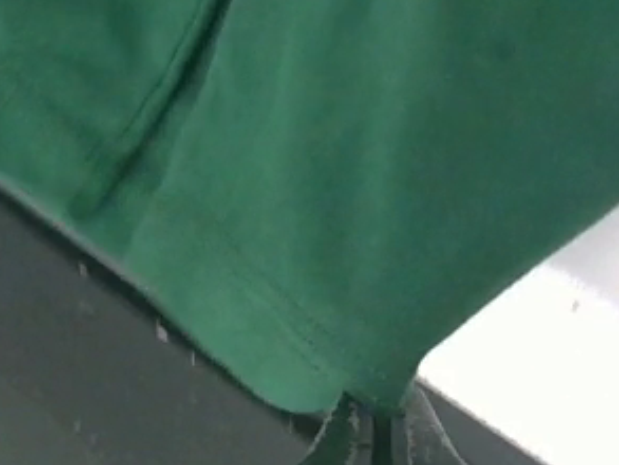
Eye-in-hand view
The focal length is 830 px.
> Is the surface at (436, 87) or is the surface at (129, 75) the farther one from the camera?
the surface at (129, 75)
> Would you say the surface at (524, 440) sits under 5 inches away from the camera? (yes/no)
no
> Estimate depth: the surface at (383, 87).
~7.8 inches
> how far apart the surface at (524, 440) and the surface at (478, 113)
~3.4 inches
> From where this photo was taken, how far away is the surface at (478, 113)?
~7.5 inches
> From this vantage point, how far off is the surface at (474, 442)?
~8.5 inches
> Estimate the camera's range to the surface at (527, 280).
~7.9 inches
